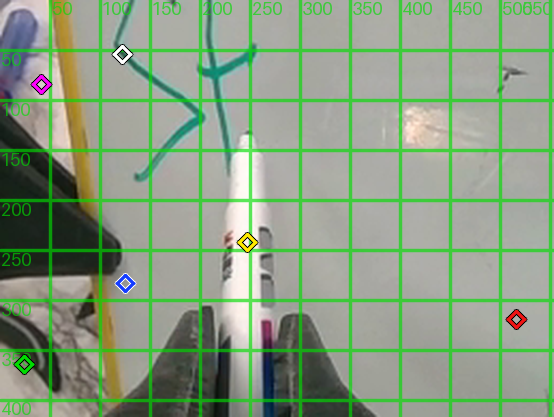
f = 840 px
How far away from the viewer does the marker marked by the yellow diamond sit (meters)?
0.163
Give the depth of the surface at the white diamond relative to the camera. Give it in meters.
0.238
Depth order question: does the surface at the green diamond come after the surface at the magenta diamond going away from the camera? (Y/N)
N.
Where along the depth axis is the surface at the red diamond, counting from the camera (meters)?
0.201
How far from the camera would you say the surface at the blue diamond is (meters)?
0.278
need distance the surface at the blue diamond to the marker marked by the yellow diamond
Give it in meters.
0.125
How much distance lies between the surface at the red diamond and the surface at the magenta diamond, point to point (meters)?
0.482
